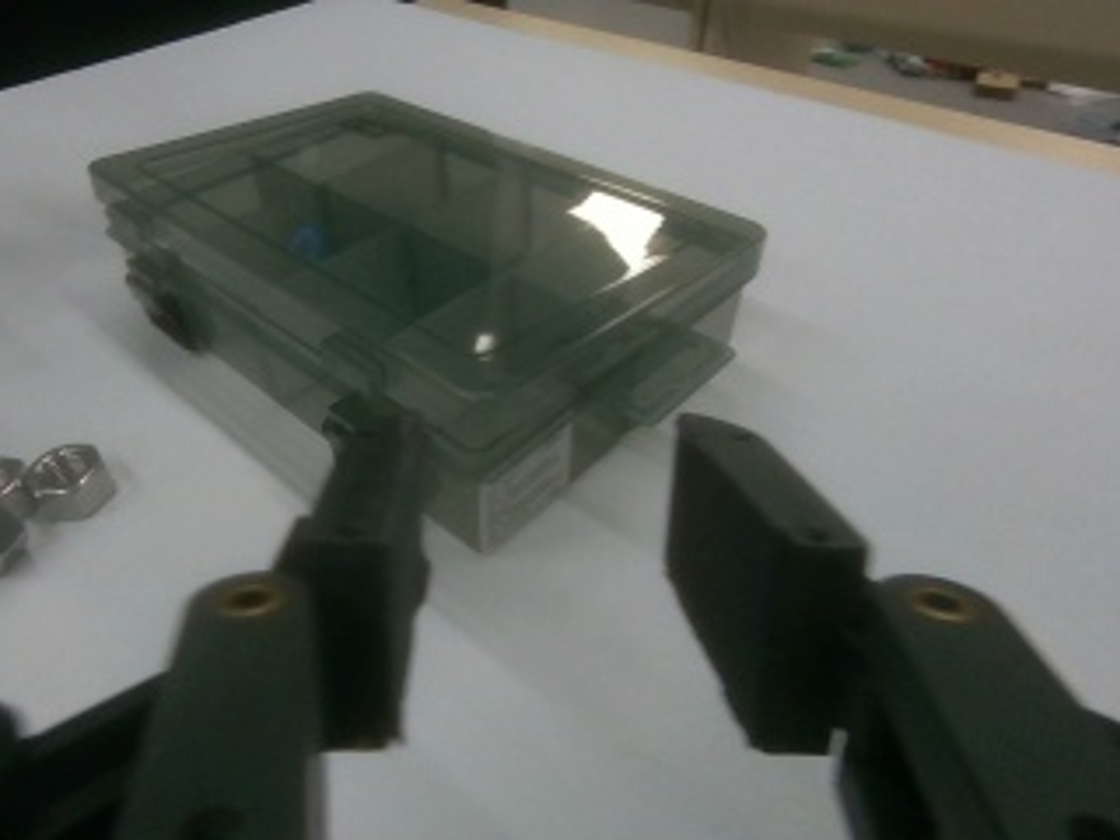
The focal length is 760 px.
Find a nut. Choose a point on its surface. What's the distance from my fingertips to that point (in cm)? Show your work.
Where the fingertips would meet: pixel (538, 478), depth: about 11.2 cm
Nut: pixel (68, 481), depth: about 22.0 cm
Forward = object depth - fingertip depth = 22.0 - 11.2 = 10.8 cm
Right of the fingertips: about -12.8 cm
Down from the fingertips: about 0.9 cm
Straight-line distance = sqrt(forward^2 + right^2 + down^2) = sqrt(10.8^2 + (-12.8)^2 + 0.9^2) = 16.8 cm
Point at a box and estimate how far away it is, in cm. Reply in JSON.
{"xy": [379, 253], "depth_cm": 25.7}
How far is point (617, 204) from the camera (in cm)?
26.9
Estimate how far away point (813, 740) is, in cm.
7.7
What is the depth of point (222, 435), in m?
0.248
